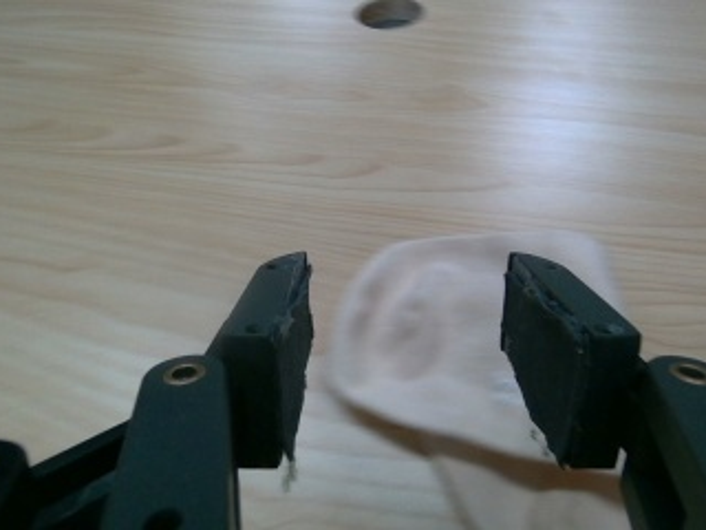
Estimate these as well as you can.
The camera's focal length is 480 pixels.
1. Depth order question: does the spot at <126, 43> come after the spot at <557, 124> going away from the camera? (Y/N)
Y.
2. How far is the spot at <126, 43> away from the spot at <45, 168>?
5.3 inches.
3. how far away is the spot at <382, 144> from the spot at <557, 124>
3.7 inches.
4. the spot at <40, 142> further than 8.8 inches from cam
(Y/N)
Y.
5. Report the depth value at the spot at <122, 398>.
7.2 inches.
6. farther from camera: the spot at <532, 438> or the spot at <45, 168>?
The spot at <45, 168>.
7. What's the distance between the spot at <40, 142> and the spot at <122, 398>?
7.5 inches.
8. What is the depth value of the spot at <382, 144>?
10.1 inches.
